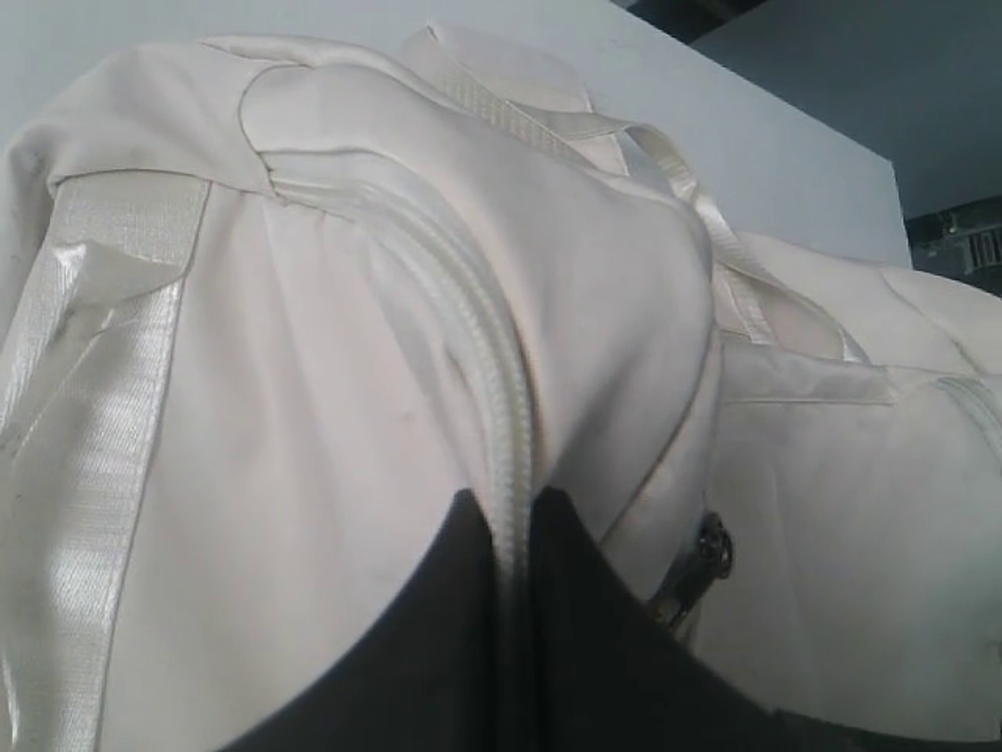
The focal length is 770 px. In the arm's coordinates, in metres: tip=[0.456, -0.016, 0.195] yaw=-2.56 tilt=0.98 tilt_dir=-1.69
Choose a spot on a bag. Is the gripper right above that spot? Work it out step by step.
Bag: at (224, 403)
Going straight down, the gripper lands at: (131, 574)
Offset right in the picture ≈ 0.019 m
Offset up in the picture ≈ 0.053 m
Picture right, in the arm's axes = (cos(yaw), sin(yaw)) = (cos(-2.56), sin(-2.56)) = (-0.836, -0.549)
Picture up, in the arm's axes = (-sin(yaw), cos(yaw)) = (0.549, -0.836)
Move = offset right × picture right + offset up × picture up = 0.019 × (-0.836, -0.549) + 0.053 × (0.549, -0.836) = (0.013, -0.055) m
Goal = tip + move = (0.456, -0.016) + (0.013, -0.055) = (0.469, -0.071) m
Length of the move = √(0.013² + (-0.055)²) = 0.057 m
Lined up (within 0.02 m)? 0.057 ≥ 0.02, so no
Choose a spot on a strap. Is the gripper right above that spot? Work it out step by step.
Strap: at (85, 356)
Going straight down, the gripper lands at: (131, 574)
Offset right in the picture ≈ -0.018 m
Offset up in the picture ≈ 0.065 m
Picture right, in the arm's axes = (cos(yaw), sin(yaw)) = (cos(-2.56), sin(-2.56)) = (-0.836, -0.549)
Picture up, in the arm's axes = (-sin(yaw), cos(yaw)) = (0.549, -0.836)
Move = offset right × picture right + offset up × picture up = -0.018 × (-0.836, -0.549) + 0.065 × (0.549, -0.836) = (0.051, -0.044) m
Goal = tip + move = (0.456, -0.016) + (0.051, -0.044) = (0.507, -0.060) m
Length of the move = √(0.051² + (-0.044)²) = 0.067 m
Lined up (within 0.02 m)? 0.067 ≥ 0.02, so no
